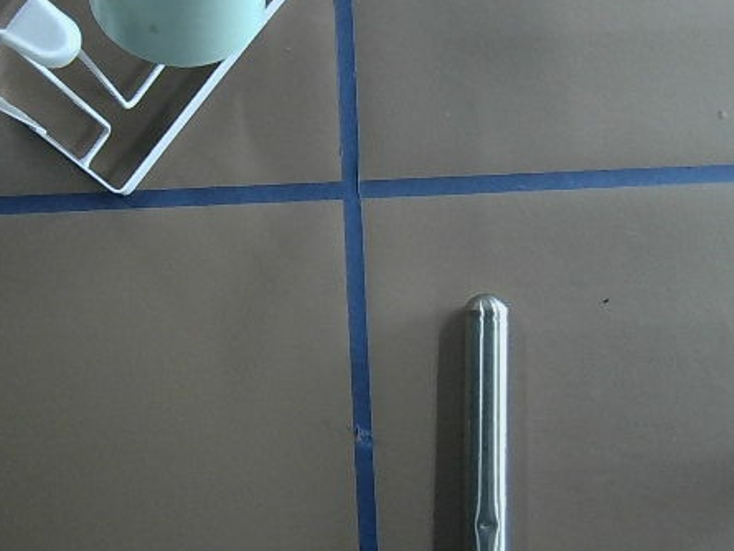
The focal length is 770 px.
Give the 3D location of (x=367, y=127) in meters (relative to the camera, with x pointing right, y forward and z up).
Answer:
(0.000, 0.417, 0.081)

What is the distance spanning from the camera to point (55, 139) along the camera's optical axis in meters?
0.404

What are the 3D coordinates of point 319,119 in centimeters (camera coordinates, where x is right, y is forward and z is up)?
(-2.6, 41.6, 8.5)

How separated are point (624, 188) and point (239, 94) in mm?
216

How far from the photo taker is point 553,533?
1.383 ft

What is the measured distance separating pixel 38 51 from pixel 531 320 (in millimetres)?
281

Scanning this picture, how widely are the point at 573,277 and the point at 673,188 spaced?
0.074m

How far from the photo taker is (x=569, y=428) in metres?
0.423

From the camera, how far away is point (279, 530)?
412 mm

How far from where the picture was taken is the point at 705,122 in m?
0.429

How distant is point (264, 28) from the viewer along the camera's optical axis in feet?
1.359

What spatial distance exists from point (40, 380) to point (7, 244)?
0.075 metres

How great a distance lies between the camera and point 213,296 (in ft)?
1.348

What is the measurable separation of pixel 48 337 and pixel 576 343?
0.285 metres

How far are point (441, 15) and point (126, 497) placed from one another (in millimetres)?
311

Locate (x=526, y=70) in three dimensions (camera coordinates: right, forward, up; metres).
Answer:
(0.088, 0.423, 0.113)

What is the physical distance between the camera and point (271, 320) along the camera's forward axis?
41.3 cm

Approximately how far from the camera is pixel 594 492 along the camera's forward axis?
42.3cm
